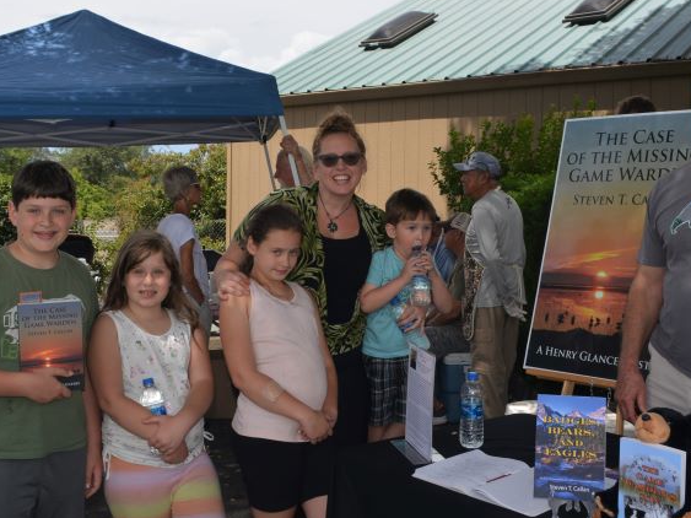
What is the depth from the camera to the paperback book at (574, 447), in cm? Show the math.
Edges: (570, 395), (570, 500)
Real size across the view ≈ 25.6 cm
Apparent size = 500 − 395 = 105 px
Focal length ≈ 790 px
Depth = focal length × real size / apparent size = 790 × 25.6 / 105 = 192.6 cm
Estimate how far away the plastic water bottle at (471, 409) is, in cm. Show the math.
Edges: (472, 369), (470, 449)
Real size across the view ≈ 25.0 cm
Apparent size = √((472 − 470)² + (449 − 369)²) = 80 px
Depth = focal length × real size / apparent size = 790 × 25.0 / 80 = 246.9 cm
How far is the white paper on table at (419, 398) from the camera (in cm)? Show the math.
Edges: (422, 348), (418, 454)
Real size across the view ≈ 31.2 cm
Apparent size = √((422 − 418)² + (454 − 348)²) = 106 px
Depth = focal length × real size / apparent size = 790 × 31.2 / 106 = 232.5 cm
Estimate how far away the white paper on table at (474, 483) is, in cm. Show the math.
Edges: (420, 467), (549, 510)
Real size across the view ≈ 36.8 cm
Apparent size = √((549 − 420)² + (510 − 467)²) = 136 px
Depth = focal length × real size / apparent size = 790 × 36.8 / 136 = 213.8 cm
